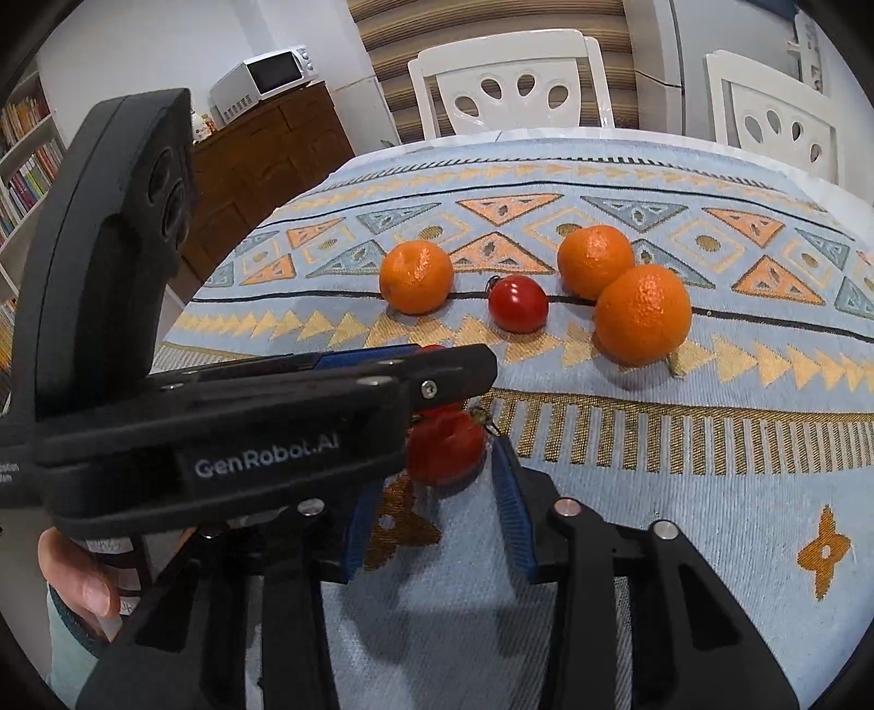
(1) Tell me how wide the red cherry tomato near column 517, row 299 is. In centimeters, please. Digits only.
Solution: 2.9
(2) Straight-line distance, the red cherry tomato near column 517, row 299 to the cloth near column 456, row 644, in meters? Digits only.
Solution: 0.145
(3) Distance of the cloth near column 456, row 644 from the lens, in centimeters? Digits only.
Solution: 8.6
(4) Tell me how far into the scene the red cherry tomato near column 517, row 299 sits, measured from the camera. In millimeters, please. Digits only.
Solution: 150
